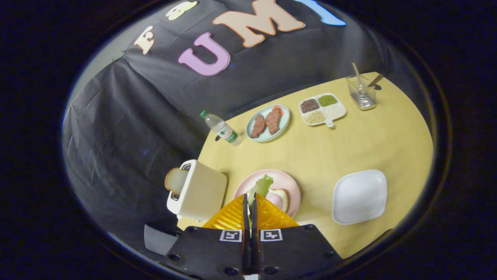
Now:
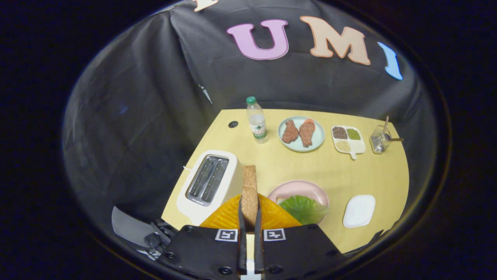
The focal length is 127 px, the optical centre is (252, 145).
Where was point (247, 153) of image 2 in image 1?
[226, 159]
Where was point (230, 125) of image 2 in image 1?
[216, 139]
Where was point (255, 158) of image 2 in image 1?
[231, 161]
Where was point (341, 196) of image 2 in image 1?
[324, 178]
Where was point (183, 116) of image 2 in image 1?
[183, 143]
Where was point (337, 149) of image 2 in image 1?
[307, 124]
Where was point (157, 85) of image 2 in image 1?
[150, 125]
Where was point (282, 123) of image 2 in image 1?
[250, 121]
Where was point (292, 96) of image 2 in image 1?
[260, 92]
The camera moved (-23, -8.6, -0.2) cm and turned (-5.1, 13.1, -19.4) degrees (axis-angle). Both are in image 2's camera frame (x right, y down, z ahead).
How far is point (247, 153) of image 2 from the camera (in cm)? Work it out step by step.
Match in image 1: (226, 159)
Lens distortion: small
With the camera's turn undone = (226, 159) rotated by (5.1, -13.1, 19.4) degrees = (193, 133)
Disparity in x = 193 - 247 = -54 px
Pixels from centre = 193 - 252 = -59 px
Depth = (focal length * move right - pixels from centre * move ahead) / disparity = (127 * (-23) - (-59) * (-0.2)) / (-54) = (-2921 - 11.8) / (-54) = -2932.8 / (-54) = 54.3 cm
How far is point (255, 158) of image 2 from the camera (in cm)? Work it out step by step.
Match in image 1: (231, 161)
Lens distortion: small
With the camera's turn undone = (231, 161) rotated by (5.1, -13.1, 19.4) degrees = (198, 137)
Disparity in x = 198 - 255 = -57 px
Pixels from centre = 198 - 252 = -54 px
Depth = (focal length * move right - pixels from centre * move ahead) / disparity = (127 * (-23) - (-54) * (-0.2)) / (-57) = (-2921 - 10.8) / (-57) = -2931.8 / (-57) = 51.4 cm
